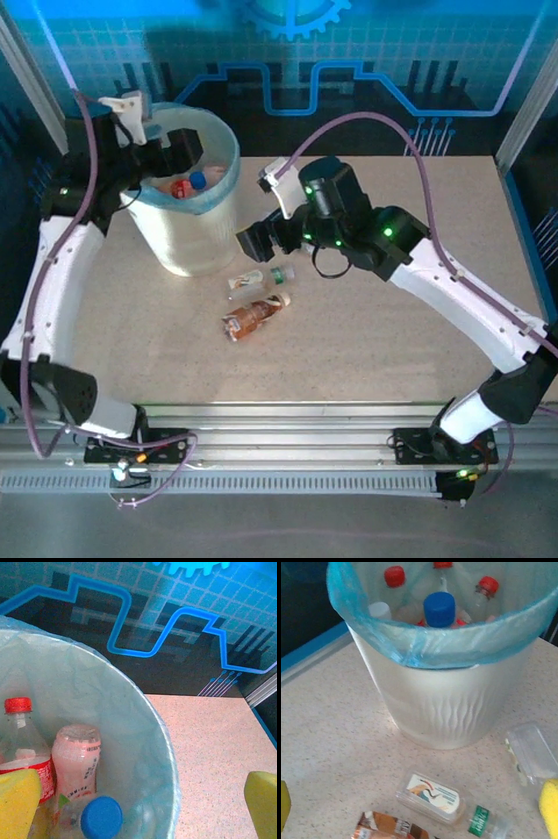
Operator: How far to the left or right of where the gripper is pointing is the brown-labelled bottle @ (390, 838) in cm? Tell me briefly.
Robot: 2.9cm left to line up with the brown-labelled bottle @ (390, 838).
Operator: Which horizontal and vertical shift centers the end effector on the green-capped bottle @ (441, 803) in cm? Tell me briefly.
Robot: Jog 4.3cm right and 22.0cm down.
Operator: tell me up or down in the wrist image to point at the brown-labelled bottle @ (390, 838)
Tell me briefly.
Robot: Down, as the camera sees it.
